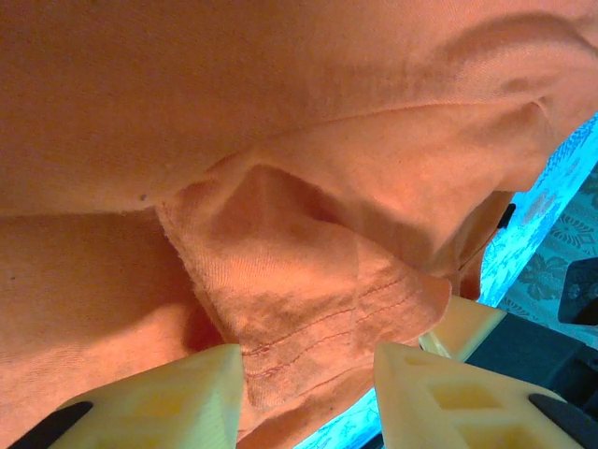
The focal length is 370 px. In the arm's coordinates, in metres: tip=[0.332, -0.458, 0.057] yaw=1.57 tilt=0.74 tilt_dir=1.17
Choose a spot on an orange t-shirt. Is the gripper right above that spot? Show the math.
Orange t-shirt: at (318, 299)
Spot straight below the gripper: (272, 318)
Error right in the image ≈ 0.016 m
Error up in the image ≈ -0.003 m
Image right, in the arm's axes = (cos(yaw), sin(yaw)) = (cos(1.57), sin(1.57)) = (0.001, 1.000)
Image up, in the arm's axes = (-sin(yaw), cos(yaw)) = (-1.000, 0.001)
Move = error right × image right + error up × image up = 0.016 × (0.001, 1.000) + (-0.003) × (-1.000, 0.001) = (0.003, 0.016) m
New position = tip + move = (0.332, -0.458) + (0.003, 0.016) = (0.335, -0.442) m
Distance to move = √(0.003² + 0.016²) = 0.016 m
Lined up (within 0.02 m)? 0.016 < 0.02, so yes
